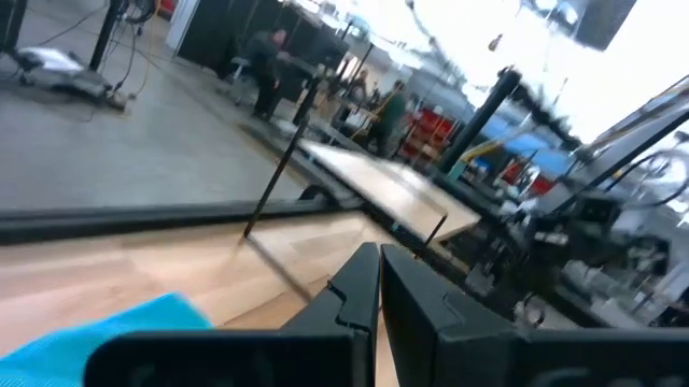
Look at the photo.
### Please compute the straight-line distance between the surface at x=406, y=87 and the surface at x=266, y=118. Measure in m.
approximately 2.098 m

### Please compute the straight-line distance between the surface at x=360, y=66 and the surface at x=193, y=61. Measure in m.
approximately 2.553 m

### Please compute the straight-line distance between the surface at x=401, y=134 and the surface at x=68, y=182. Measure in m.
approximately 3.861 m

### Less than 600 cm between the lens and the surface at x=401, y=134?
yep

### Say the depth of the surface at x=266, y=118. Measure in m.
approximately 5.223 m

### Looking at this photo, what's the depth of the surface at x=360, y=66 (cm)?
approximately 492.6 cm

